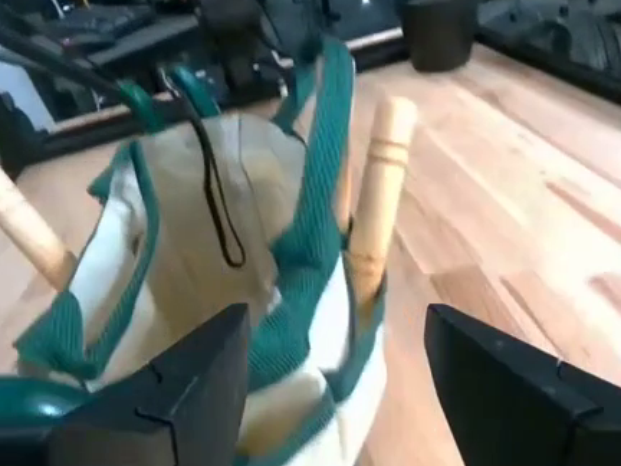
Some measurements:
Could you check if the spot at (406, 192) is closer to the camera than 0.19 metres?
A: Yes
B: No
B
What depth would a depth sensor at the camera report for the spot at (555, 71)?
A: 0.570 metres
B: 0.270 metres
C: 1.206 metres
D: 0.127 metres
A
From the camera's point of view, is the spot at (618, 10) or the spot at (390, 341) farther away?
A: the spot at (390, 341)
B: the spot at (618, 10)
B
The spot at (562, 92) or the spot at (193, 49): which one is farther away from the camera?
A: the spot at (193, 49)
B: the spot at (562, 92)
A
Determine whether the spot at (101, 141) is located at a distance greater than 1.1 metres from the camera.
A: No
B: Yes
A
